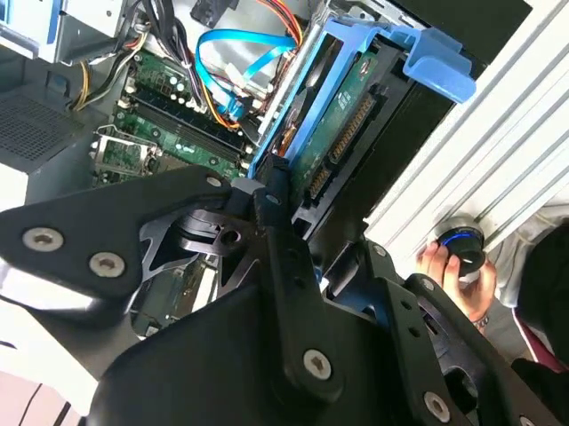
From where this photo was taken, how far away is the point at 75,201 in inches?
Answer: As far as I can tell, the point at 75,201 is 3.0 inches from the camera.
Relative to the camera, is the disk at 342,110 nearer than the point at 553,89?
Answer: Yes
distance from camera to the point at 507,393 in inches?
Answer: The distance from the camera to the point at 507,393 comes out to 3.3 inches.
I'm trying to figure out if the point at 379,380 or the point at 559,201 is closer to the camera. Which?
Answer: In the comparison between the point at 379,380 and the point at 559,201, the closer to the camera is the point at 379,380.
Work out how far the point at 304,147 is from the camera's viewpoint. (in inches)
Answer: Along the camera's viewing axis, the point at 304,147 is 5.8 inches out.
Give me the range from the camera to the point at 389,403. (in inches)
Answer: The depth of the point at 389,403 is 2.8 inches.
